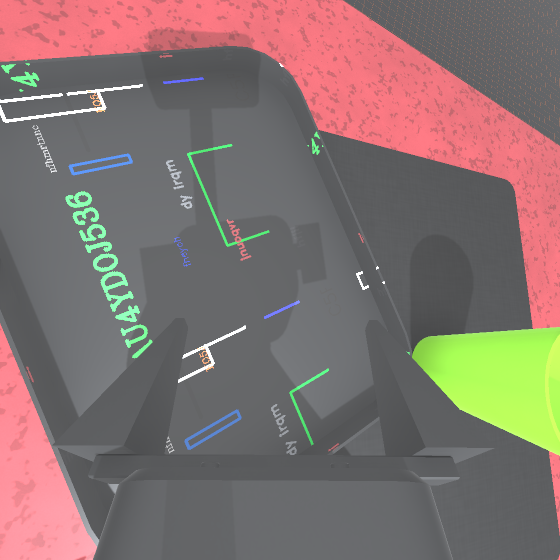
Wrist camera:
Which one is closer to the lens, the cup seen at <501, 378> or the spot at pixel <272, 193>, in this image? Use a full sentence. Between the cup seen at <501, 378> and the spot at pixel <272, 193>, the lens is nearest to the cup seen at <501, 378>.
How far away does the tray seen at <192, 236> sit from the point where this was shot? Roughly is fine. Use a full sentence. The z-distance from the camera to the tray seen at <192, 236> is 0.19 metres.
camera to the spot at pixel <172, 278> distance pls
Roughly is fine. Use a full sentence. The estimated depth of the spot at pixel <172, 278> from the camera is 0.18 metres.
